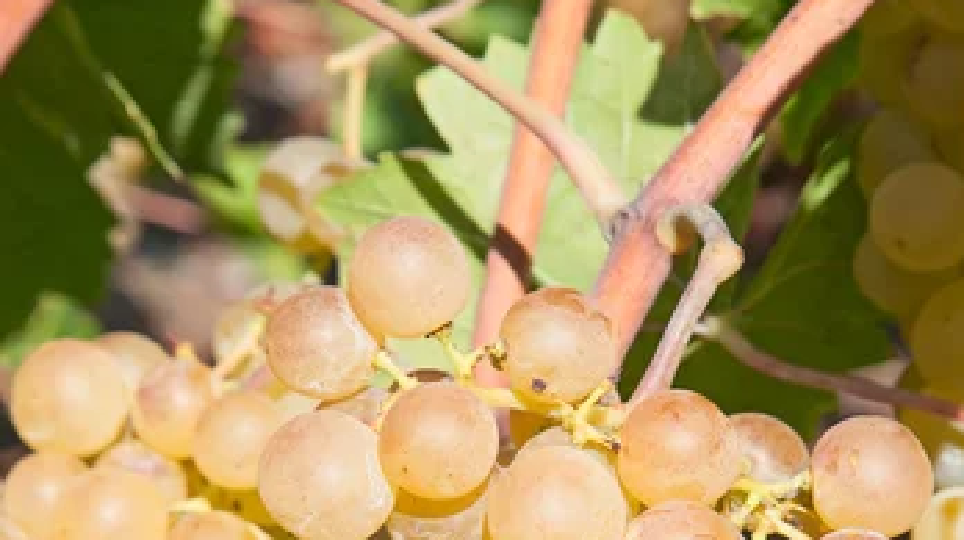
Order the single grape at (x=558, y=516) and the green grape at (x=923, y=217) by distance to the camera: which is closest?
the single grape
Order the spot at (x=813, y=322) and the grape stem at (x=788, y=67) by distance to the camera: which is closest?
the grape stem at (x=788, y=67)
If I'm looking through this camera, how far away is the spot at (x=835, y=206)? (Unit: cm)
43.9 centimeters
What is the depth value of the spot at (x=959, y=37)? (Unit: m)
0.417 meters
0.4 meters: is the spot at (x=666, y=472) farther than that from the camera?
no
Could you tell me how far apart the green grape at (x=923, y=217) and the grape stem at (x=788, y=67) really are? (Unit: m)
0.054 meters
